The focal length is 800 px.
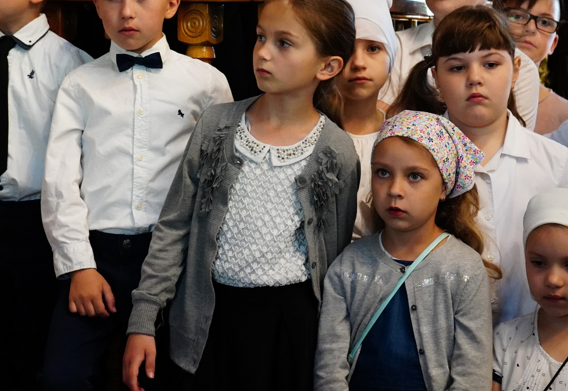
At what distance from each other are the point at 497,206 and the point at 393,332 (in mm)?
516

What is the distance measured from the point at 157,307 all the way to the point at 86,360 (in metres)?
0.30

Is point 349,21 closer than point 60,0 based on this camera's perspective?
Yes

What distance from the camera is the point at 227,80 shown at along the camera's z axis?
9.04 feet

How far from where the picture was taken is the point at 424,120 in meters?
2.09

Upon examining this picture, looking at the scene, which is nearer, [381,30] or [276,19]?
[276,19]

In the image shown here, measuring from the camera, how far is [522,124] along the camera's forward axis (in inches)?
107

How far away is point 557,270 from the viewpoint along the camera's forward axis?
6.62 ft

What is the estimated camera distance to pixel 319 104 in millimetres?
2423

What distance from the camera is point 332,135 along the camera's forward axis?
7.38 feet

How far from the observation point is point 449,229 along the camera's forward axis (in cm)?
219

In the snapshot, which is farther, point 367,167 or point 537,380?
point 367,167

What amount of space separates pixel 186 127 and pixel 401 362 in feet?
3.08

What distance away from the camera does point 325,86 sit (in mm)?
2401

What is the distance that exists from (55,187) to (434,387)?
120cm

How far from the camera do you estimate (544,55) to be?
362cm

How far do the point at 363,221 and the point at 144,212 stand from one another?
0.65m

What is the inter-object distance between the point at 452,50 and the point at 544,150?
1.37 ft

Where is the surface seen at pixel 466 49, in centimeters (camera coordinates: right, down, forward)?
(52, -42, 227)

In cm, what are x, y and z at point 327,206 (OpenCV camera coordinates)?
(12, 3, 219)

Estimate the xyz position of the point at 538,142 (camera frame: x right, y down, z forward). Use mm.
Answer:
(762, -160, 2383)
